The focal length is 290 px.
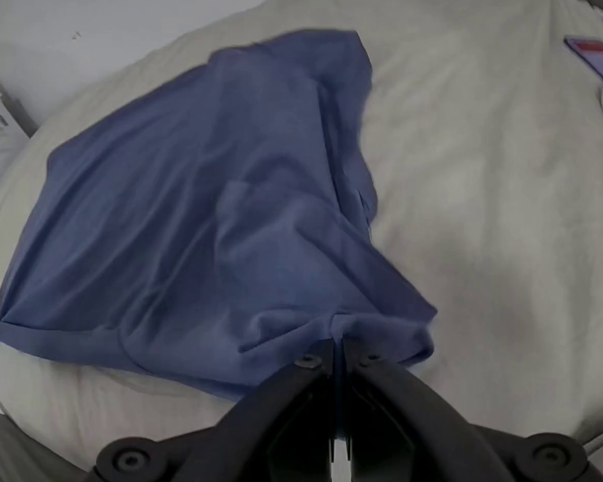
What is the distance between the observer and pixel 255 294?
0.17 m

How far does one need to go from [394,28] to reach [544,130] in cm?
27.2

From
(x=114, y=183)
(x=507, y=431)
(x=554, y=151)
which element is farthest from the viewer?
(x=114, y=183)

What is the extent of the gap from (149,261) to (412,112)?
0.865ft

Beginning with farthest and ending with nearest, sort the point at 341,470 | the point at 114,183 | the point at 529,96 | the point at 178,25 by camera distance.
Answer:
the point at 178,25
the point at 114,183
the point at 529,96
the point at 341,470

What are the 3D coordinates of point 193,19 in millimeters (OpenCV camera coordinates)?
(-444, -816, 853)

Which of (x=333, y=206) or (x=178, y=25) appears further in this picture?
(x=178, y=25)

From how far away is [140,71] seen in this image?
2.221 ft

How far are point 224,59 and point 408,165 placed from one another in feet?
0.91

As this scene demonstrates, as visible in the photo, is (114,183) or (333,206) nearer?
(333,206)

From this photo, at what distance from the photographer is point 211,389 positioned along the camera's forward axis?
161 mm

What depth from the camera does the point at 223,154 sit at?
9.91 inches

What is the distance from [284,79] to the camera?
0.876 feet

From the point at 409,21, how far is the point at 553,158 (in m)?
0.32

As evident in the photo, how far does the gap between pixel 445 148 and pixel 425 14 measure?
0.32 meters

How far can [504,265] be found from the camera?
144 mm

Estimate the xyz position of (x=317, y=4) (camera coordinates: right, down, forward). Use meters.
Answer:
(0.018, -0.520, 0.505)

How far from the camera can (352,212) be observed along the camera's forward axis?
0.19 meters

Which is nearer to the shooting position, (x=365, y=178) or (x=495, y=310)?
(x=495, y=310)

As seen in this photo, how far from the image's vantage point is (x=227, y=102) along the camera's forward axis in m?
0.28

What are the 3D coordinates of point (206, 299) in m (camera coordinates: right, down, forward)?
(-0.064, 0.039, 0.190)

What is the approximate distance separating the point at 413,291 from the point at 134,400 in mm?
216

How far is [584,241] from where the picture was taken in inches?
4.99
